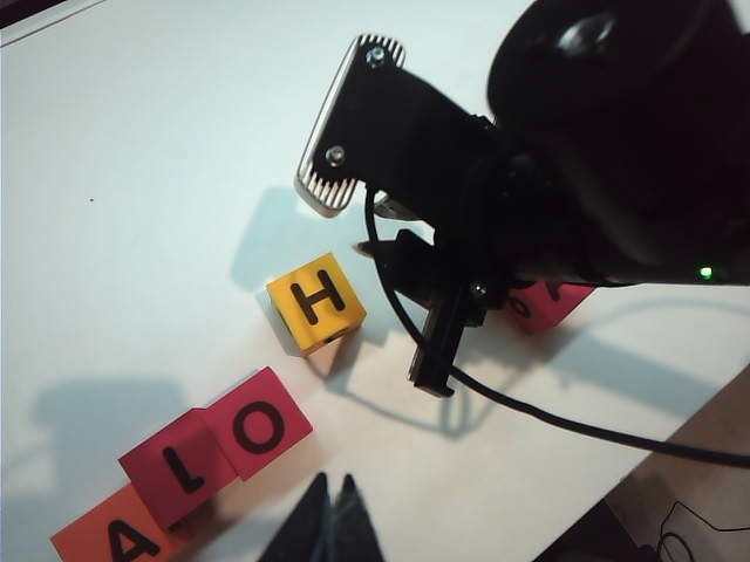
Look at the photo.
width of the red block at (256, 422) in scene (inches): 2.0
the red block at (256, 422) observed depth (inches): 13.2
